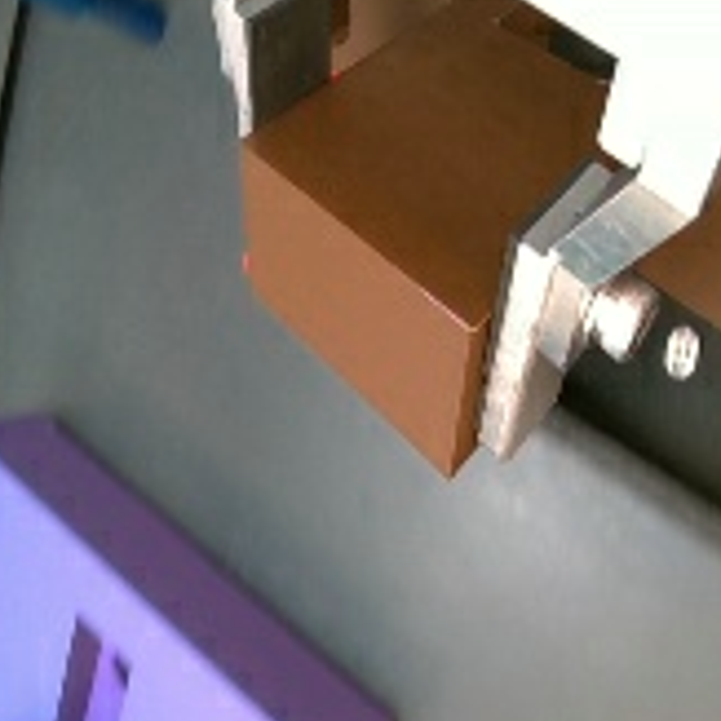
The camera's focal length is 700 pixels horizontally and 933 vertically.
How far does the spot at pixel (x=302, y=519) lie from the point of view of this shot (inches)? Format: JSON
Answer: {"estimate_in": 12.0}
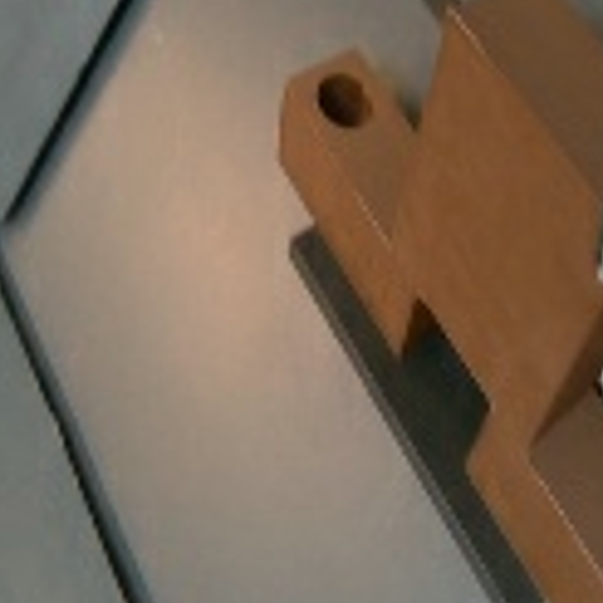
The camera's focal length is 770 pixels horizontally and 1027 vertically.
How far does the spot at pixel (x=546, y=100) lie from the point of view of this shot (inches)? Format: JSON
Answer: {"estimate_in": 6.3}
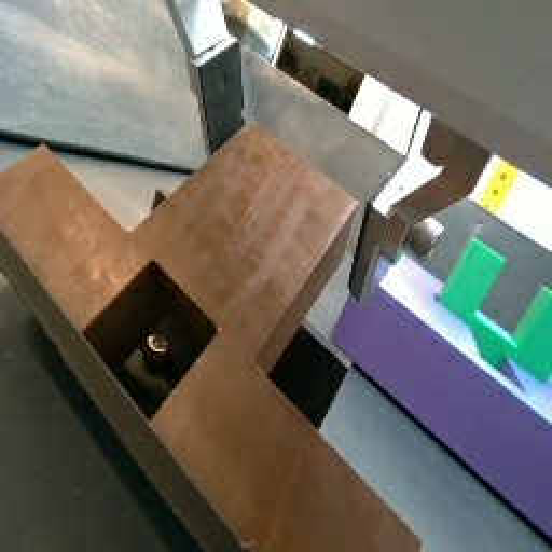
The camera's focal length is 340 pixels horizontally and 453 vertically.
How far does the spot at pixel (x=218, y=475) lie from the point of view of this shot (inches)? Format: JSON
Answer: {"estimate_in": 3.6}
